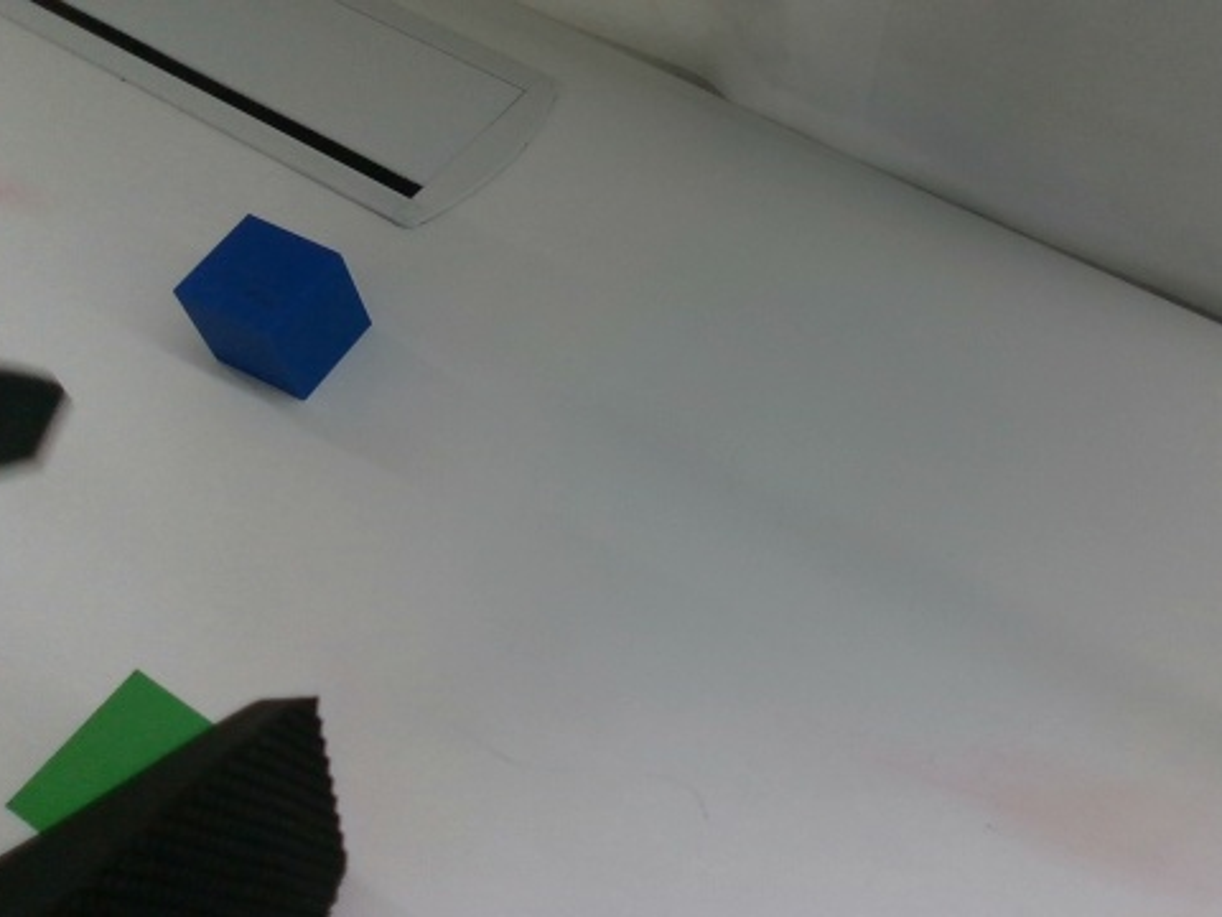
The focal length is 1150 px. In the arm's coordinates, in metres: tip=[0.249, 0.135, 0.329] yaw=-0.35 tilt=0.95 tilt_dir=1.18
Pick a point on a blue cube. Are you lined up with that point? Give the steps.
Blue cube: at (273, 304)
Going straight down, the gripper lands: below the picture
Gap right in the picture ≈ -0.205 m
Gap up in the picture ≈ 0.287 m
Picture right, in the arm's axes = (cos(yaw), sin(yaw)) = (cos(-0.35), sin(-0.35)) = (0.939, -0.343)
Picture up, in the arm's axes = (-sin(yaw), cos(yaw)) = (0.343, 0.939)
Move = gap right × picture right + gap up × picture up = -0.205 × (0.939, -0.343) + 0.287 × (0.343, 0.939) = (-0.094, 0.340) m
New position = tip + move = (0.249, 0.135) + (-0.094, 0.340) = (0.155, 0.475) m
Length of the move = √((-0.094)² + 0.340²) = 0.353 m
Lined up (within 0.02 m)? 0.353 ≥ 0.02, so no
